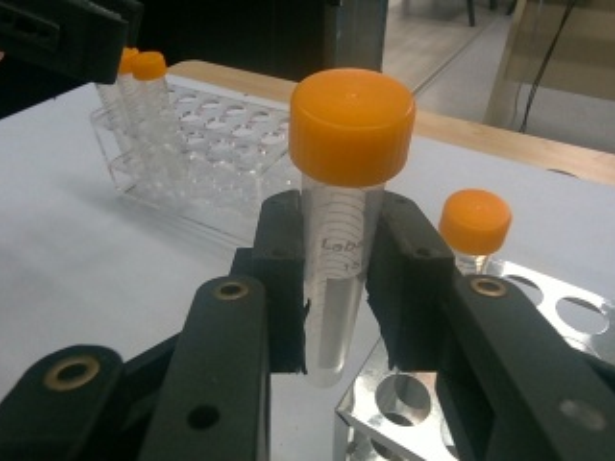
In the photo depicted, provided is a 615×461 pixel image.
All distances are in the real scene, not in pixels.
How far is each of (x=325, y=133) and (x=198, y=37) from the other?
1.45 metres

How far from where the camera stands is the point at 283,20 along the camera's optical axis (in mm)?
1404

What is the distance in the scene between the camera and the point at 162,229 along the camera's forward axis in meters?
0.32

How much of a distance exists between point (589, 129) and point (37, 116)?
7.021 feet

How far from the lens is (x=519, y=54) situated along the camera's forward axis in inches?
53.40

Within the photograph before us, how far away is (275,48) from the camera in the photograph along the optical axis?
146.2cm

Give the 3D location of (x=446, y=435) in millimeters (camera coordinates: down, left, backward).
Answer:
(65, -44, -131)

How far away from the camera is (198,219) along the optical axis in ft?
1.04

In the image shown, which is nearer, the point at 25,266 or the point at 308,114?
the point at 308,114

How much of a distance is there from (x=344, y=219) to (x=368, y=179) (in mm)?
11

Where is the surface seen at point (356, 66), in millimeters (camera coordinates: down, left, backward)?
(-729, -217, -1851)

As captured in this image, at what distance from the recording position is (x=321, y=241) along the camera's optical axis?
82 millimetres

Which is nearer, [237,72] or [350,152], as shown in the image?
[350,152]

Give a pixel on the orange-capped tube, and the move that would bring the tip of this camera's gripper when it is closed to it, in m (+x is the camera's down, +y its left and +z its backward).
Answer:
(341, 219), offset (-0.008, 0.002, 0.035)

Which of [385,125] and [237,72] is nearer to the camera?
[385,125]

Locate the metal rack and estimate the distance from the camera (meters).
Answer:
(516, 385), 0.051 meters

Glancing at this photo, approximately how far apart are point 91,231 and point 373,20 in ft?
6.02

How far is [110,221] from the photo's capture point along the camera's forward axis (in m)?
0.33

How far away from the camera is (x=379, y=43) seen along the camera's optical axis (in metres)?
1.99
